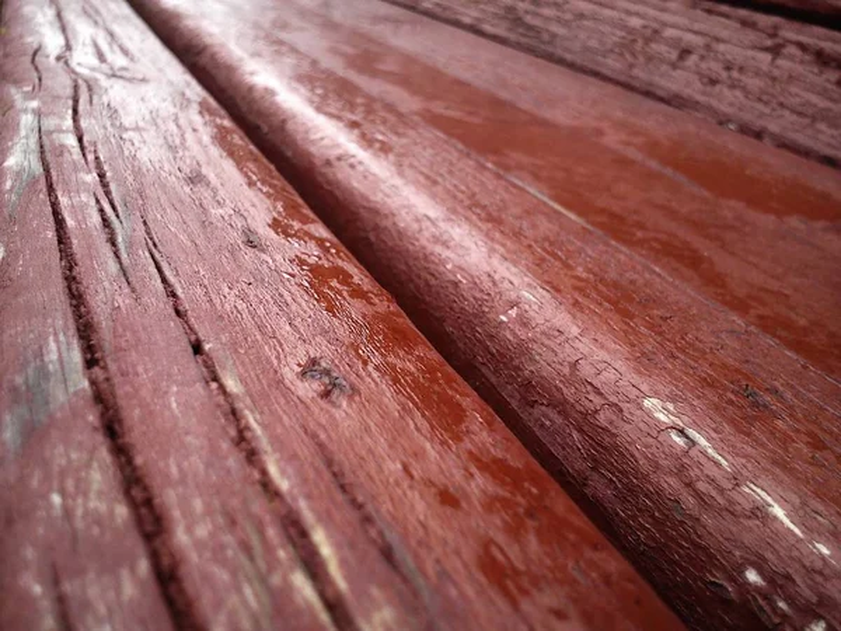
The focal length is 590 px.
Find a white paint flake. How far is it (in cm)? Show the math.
Location: (684, 432)
Endpoints: (644, 398), (729, 469)
Apparent size = √((729 − 644)² + (469 − 398)²) = 111 px
Physical size ≈ 1.9 cm
Distance from the camera = focal length × physical size ÷ apparent size = 590 × 1.9 ÷ 111 = 10.1 cm
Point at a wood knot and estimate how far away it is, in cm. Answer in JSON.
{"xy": [325, 379], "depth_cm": 9.7}
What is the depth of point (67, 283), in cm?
10.2
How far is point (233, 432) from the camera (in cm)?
8.4
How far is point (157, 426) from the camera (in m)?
0.081
